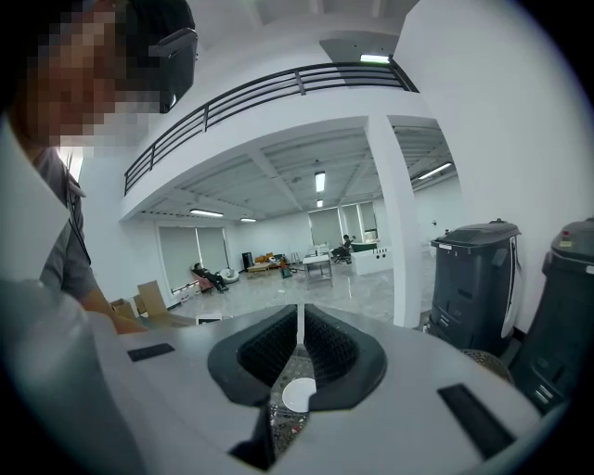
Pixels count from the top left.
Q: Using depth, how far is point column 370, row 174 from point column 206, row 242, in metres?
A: 6.34 m
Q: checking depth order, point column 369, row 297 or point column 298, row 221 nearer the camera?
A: Point column 369, row 297
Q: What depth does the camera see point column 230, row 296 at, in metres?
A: 3.76 m
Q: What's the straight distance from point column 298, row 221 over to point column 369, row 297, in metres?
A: 4.70 m
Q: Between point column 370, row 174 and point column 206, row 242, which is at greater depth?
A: Point column 206, row 242
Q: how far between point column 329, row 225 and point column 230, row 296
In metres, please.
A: 4.98 m
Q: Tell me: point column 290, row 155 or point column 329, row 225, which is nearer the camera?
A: Point column 290, row 155
